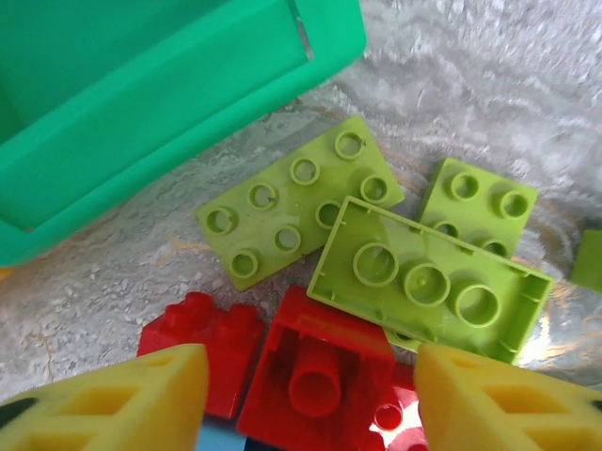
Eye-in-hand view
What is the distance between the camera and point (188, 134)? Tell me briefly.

Its depth is about 0.097 metres.

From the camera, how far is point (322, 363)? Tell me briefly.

The camera is 0.093 metres from point (322, 363).

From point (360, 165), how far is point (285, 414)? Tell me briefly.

Straight line: 0.076 metres.

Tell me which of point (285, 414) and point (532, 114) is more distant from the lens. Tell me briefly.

Point (532, 114) is further.

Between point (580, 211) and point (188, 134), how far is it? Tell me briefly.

My estimate is 0.129 metres.

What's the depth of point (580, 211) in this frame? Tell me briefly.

Looks like 0.124 metres.

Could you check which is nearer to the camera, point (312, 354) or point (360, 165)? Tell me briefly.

Point (312, 354) is closer to the camera.

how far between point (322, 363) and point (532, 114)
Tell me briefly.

Close to 0.106 metres.

